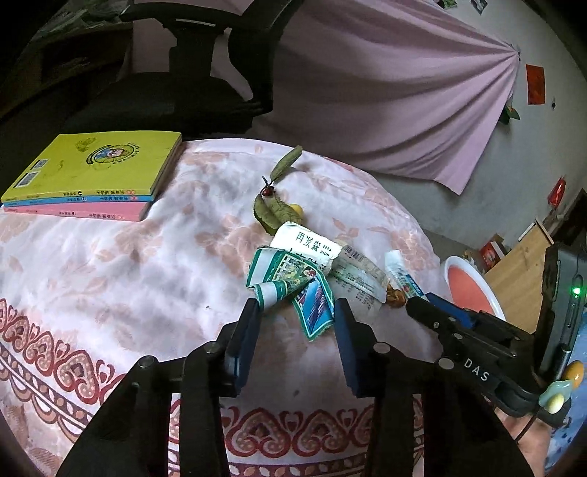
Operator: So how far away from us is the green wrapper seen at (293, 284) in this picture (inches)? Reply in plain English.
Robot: Roughly 5.0 inches from the viewpoint.
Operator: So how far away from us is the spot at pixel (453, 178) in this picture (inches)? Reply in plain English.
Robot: Roughly 41.8 inches from the viewpoint.
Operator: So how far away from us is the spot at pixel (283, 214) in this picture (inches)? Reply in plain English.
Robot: Roughly 7.0 inches from the viewpoint.
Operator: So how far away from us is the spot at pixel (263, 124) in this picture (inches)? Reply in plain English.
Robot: Roughly 32.6 inches from the viewpoint.
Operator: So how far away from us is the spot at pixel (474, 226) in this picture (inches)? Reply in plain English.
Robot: Roughly 60.3 inches from the viewpoint.
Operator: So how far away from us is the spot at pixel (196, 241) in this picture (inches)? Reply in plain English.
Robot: Roughly 5.6 inches from the viewpoint.
